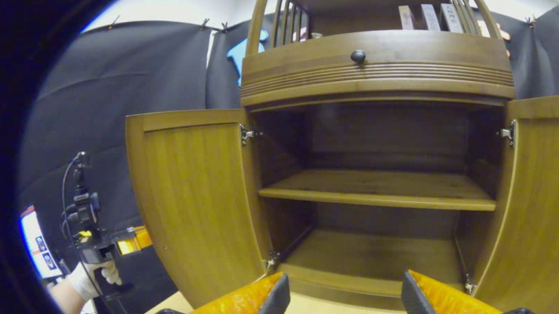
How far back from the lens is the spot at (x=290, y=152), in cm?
72.3
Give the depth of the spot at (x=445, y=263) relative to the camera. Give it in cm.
45.1
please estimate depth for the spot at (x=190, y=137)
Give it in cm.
42.0
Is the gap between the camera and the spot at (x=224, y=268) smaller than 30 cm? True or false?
false
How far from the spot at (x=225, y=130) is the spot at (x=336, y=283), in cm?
53.2
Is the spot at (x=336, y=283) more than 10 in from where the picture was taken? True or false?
true
